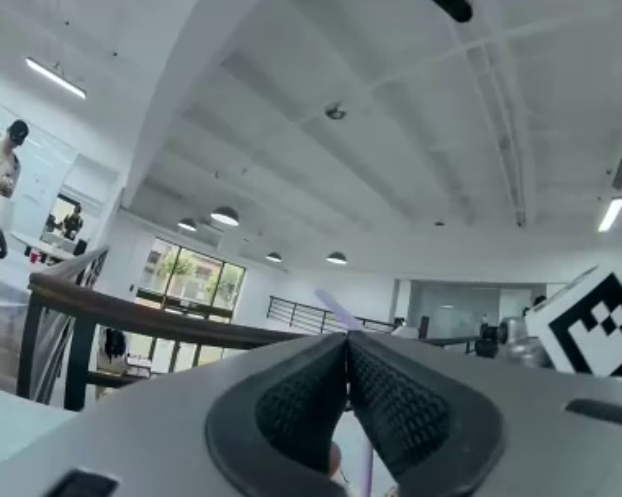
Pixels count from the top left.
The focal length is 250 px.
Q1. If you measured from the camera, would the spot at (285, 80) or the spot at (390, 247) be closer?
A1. the spot at (285, 80)

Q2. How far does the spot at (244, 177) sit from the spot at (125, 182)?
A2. 2.55 m

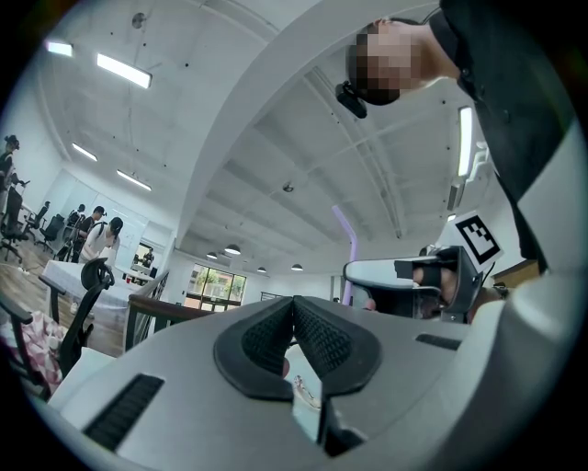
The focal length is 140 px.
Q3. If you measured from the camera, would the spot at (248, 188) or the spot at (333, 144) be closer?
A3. the spot at (333, 144)

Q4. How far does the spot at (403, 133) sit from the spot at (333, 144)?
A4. 1.24 m

